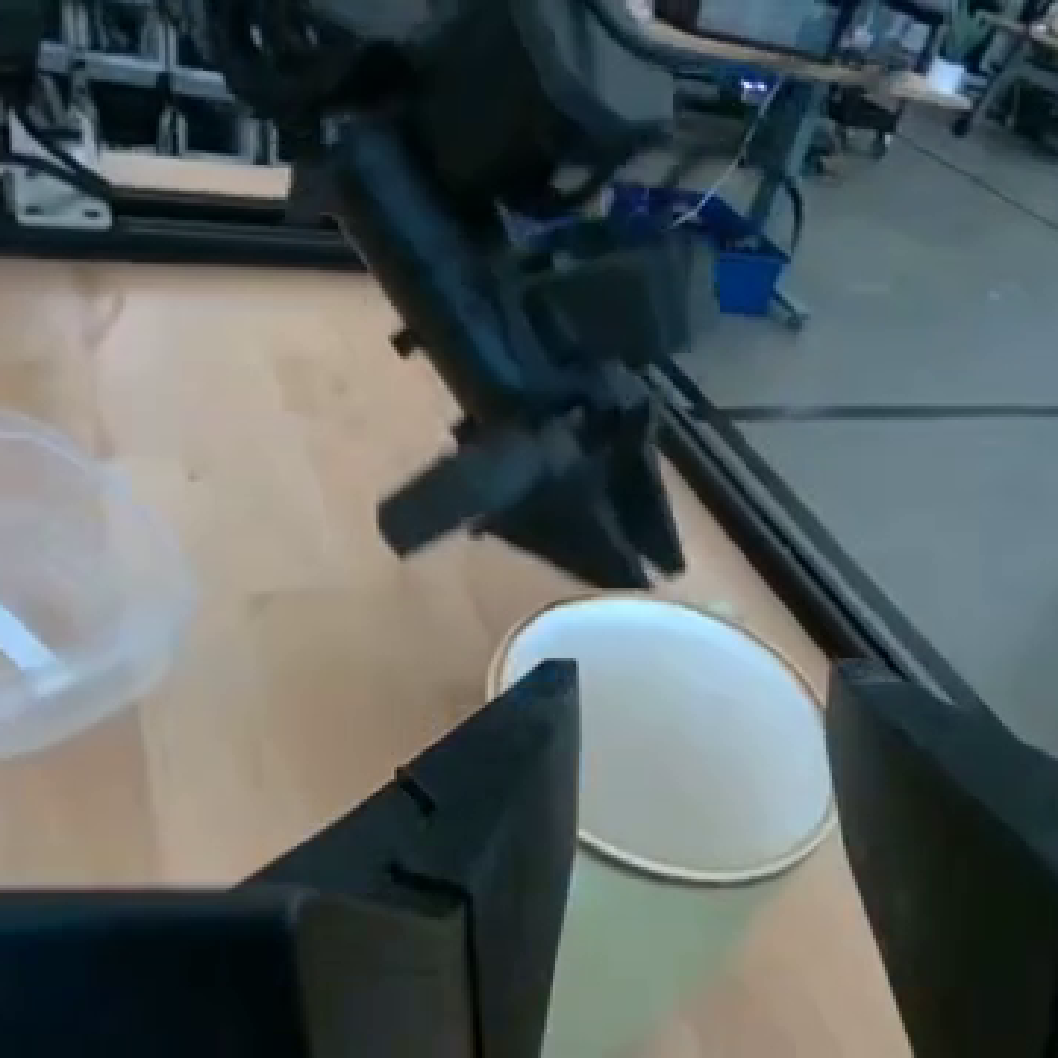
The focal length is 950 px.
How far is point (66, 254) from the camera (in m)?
0.562
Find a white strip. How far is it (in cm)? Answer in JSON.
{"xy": [10, 636], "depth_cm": 34.3}
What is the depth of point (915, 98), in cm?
269.4
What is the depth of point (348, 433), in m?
0.504
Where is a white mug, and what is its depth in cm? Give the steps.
Location: (703, 792)
Edge pixels: (639, 598), (699, 987)
Size in the image = sqrt((699 - 639)^2 + (987 - 598)^2) = 394 px
Actual size: about 10.2 cm
Distance from the camera = focal length * actual size / size in the image = 950 * 10.2 / 394 = 24.6 cm
